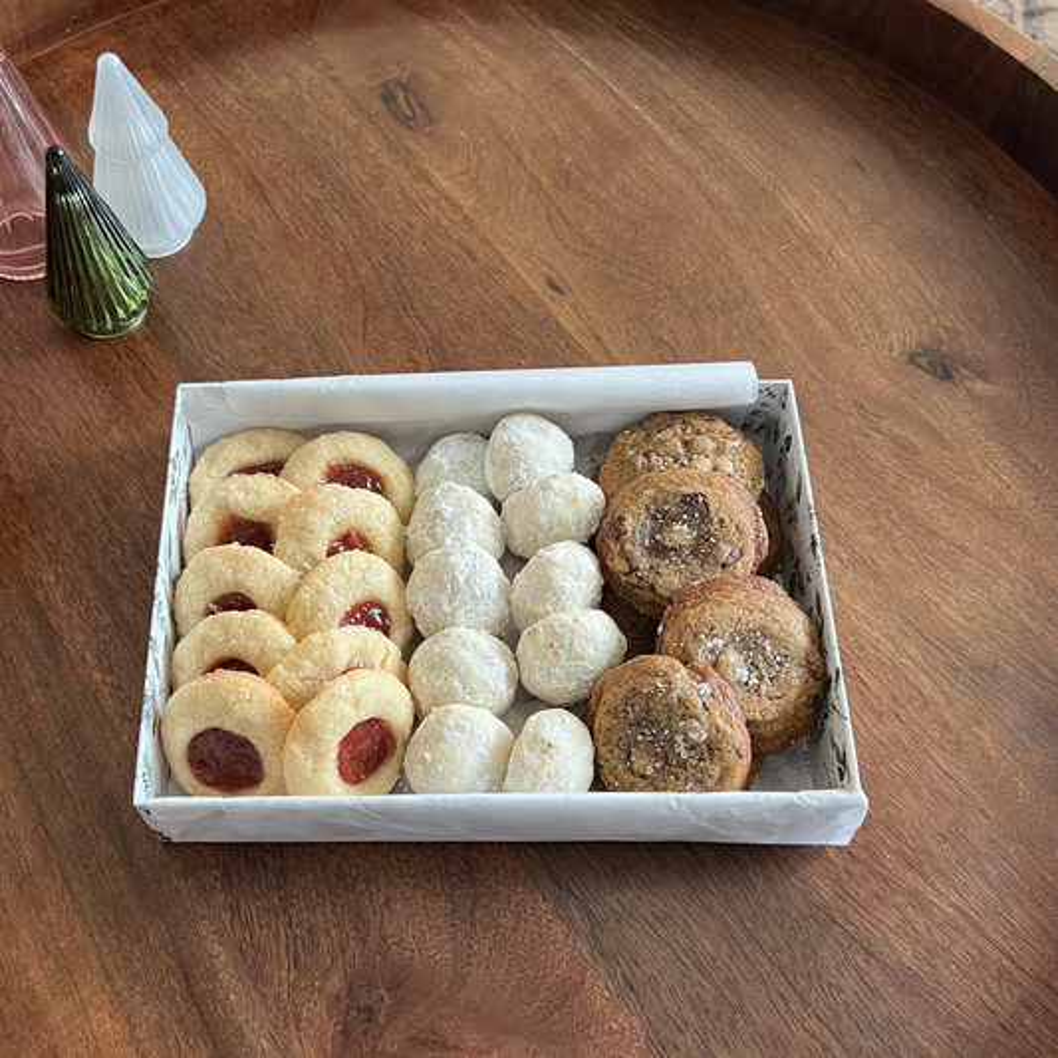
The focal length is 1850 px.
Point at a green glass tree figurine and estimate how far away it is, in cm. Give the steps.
Pixel: (90, 257)
Opposite edges: (52, 145), (118, 336)
Apparent size = sqrt((118 - 52)^2 + (336 - 145)^2) = 202 px
Real size: about 8.1 cm
Depth = focal length * real size / apparent size = 1850 * 8.1 / 202 = 74.2 cm
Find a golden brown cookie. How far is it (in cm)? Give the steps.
Pixel: (751, 654)
Opposite edges: (695, 584), (810, 725)
Apparent size = sqrt((810 - 695)^2 + (725 - 584)^2) = 182 px
Real size: about 6.2 cm
Depth = focal length * real size / apparent size = 1850 * 6.2 / 182 = 63.0 cm
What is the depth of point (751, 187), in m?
0.810
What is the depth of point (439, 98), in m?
0.840
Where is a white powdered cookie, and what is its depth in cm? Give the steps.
Pixel: (568, 656)
Opposite edges: (523, 683), (616, 626)
Apparent size = sqrt((616 - 523)^2 + (683 - 626)^2) = 109 px
Real size: about 3.8 cm
Depth = focal length * real size / apparent size = 1850 * 3.8 / 109 = 64.5 cm
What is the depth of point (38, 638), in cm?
69.0
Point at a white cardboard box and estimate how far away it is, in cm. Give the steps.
Pixel: (592, 423)
Opposite edges: (157, 572), (836, 656)
Apparent size = sqrt((836 - 157)^2 + (656 - 572)^2) = 684 px
Real size: about 24.3 cm
Depth = focal length * real size / apparent size = 1850 * 24.3 / 684 = 65.7 cm
